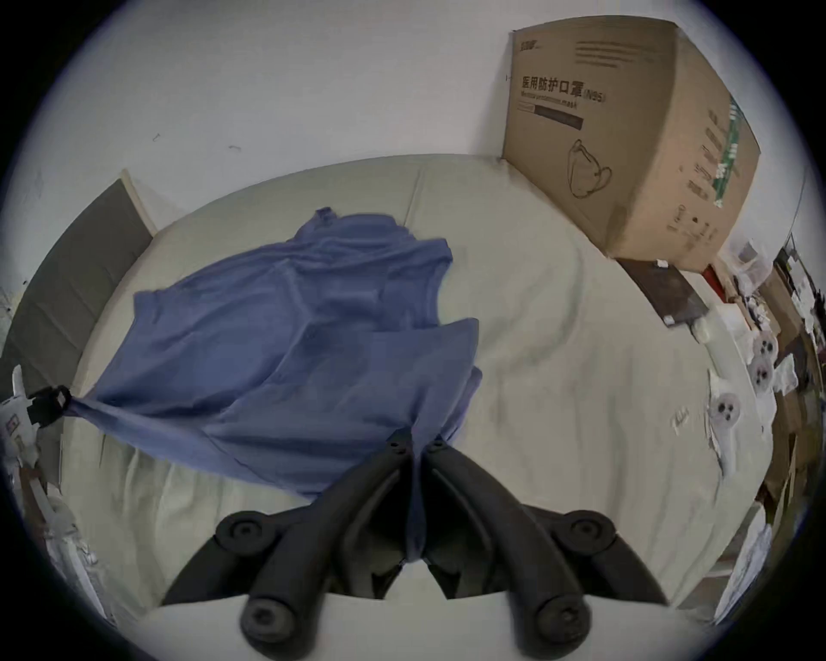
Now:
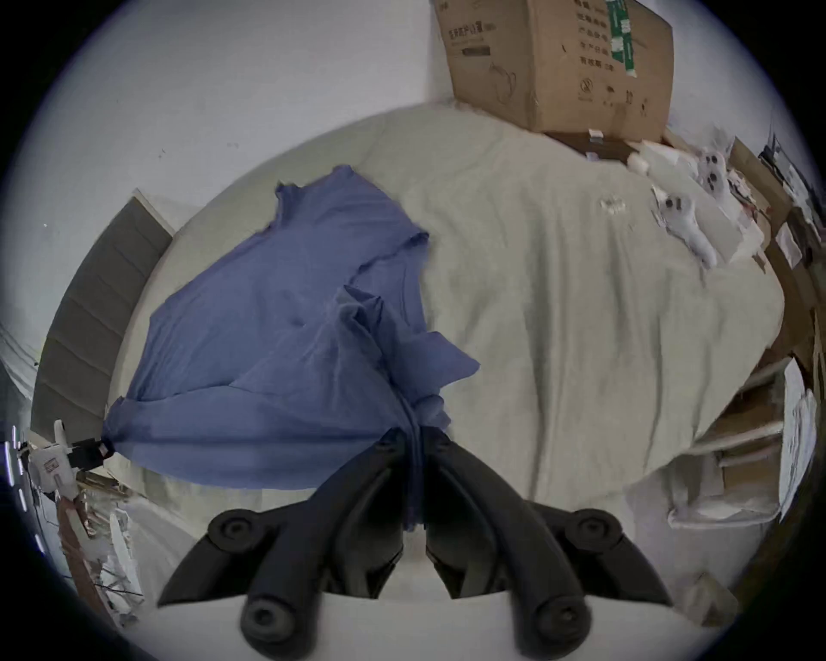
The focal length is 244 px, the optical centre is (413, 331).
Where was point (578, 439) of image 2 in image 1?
out of view
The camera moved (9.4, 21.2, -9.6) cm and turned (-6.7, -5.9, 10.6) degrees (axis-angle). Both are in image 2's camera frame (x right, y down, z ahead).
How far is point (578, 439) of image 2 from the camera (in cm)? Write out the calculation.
Match in image 1: out of view, so can't triangulate
Estimated depth ≈ 13.4 cm
